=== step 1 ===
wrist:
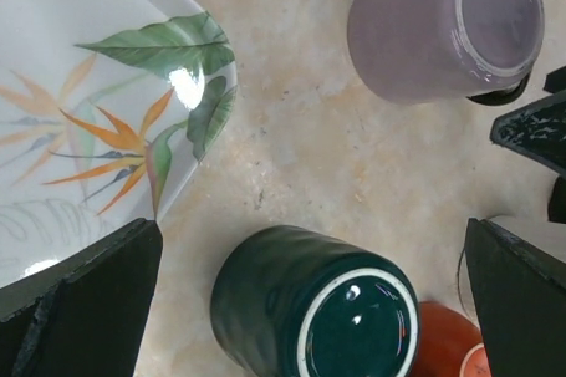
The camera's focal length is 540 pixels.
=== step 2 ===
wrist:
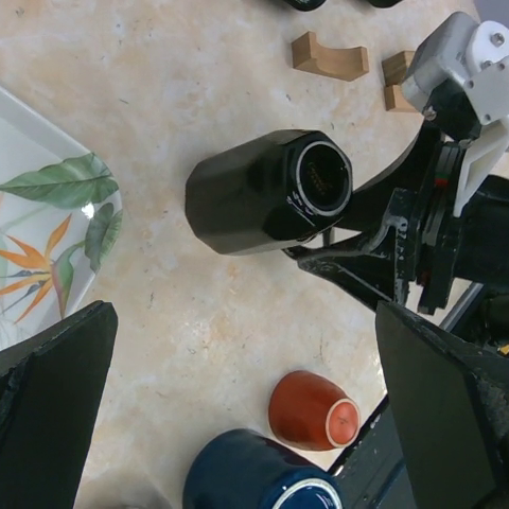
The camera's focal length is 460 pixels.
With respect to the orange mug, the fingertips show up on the left side of the frame.
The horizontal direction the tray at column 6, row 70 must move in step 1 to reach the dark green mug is right.
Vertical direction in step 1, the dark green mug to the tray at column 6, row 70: up.
